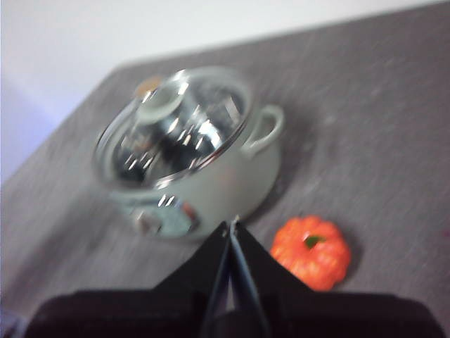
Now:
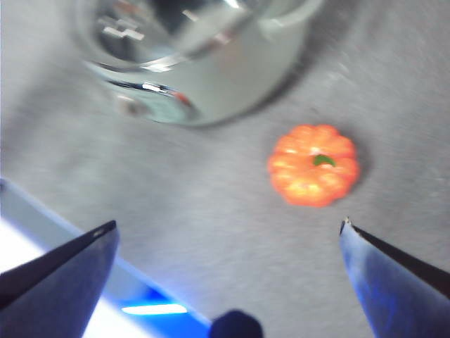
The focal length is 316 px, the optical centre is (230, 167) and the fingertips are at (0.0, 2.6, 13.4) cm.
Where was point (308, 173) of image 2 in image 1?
[305, 255]
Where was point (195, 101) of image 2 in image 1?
[199, 210]
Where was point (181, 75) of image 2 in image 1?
[187, 187]
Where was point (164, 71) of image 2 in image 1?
[174, 185]
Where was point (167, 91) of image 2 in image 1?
[177, 203]
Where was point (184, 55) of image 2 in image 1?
[188, 172]
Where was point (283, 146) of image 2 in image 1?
[279, 238]
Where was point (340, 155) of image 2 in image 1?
[329, 235]
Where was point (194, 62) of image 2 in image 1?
[196, 177]
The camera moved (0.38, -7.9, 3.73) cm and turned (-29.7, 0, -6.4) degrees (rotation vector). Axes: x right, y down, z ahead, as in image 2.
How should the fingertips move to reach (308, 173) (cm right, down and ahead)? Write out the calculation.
Same point in image 1: (305, 255)
Lens distortion: small
Corrected for the turn = (305, 255) rotated by (29.7, 0, 6.4) degrees = (303, 96)
Parallax in y = 96 - 173 = -77 px
Pixels from centre = 96 - 167 = -71 px
Depth = (focal length · move down - pixels from centre · move ahead) / parallax = (316 · (-7.9) - (-71) · 3.73) / (-77) = (-2496.4 - (-264.83)) / (-77) = -2231.57 / (-77) = 29.0 cm
Right of the camera = (x - centre x) · depth / focal length = (308 - 230) · 29.0 / 316 = 7.2 cm
Down from the camera = (y - centre y) · depth / focal length = (173 - 167) · 29.0 / 316 = 0.6 cm
Offset = (right, down, depth) - fingertips = (7.2, 0.6, 29.0) - (0.0, 2.6, 13.4) = (7.2, -2.0, 15.6) cm
Between the fingers? no
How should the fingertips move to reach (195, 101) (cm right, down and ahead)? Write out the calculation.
Same point in image 1: (199, 210)
Lens distortion: small
Corrected for the turn = (199, 210) rotated by (29.7, 0, 6.4) degrees = (202, 36)
Parallax in y = 36 - 101 = -65 px
Pixels from centre = 36 - 167 = -131 px
Depth = (focal length · move down - pixels from centre · move ahead) / parallax = (316 · (-7.9) - (-131) · 3.73) / (-65) = (-2496.4 - (-488.63)) / (-65) = -2007.77 / (-65) = 30.9 cm
Right of the camera = (x - centre x) · depth / focal length = (195 - 230) · 30.9 / 316 = -3.4 cm
Down from the camera = (y - centre y) · depth / focal length = (101 - 167) · 30.9 / 316 = -6.5 cm
Offset = (right, down, depth) - fingertips = (-3.4, -6.5, 30.9) - (0.0, 2.6, 13.4) = (-3.4, -9.1, 17.5) cm
Between the fingers? no
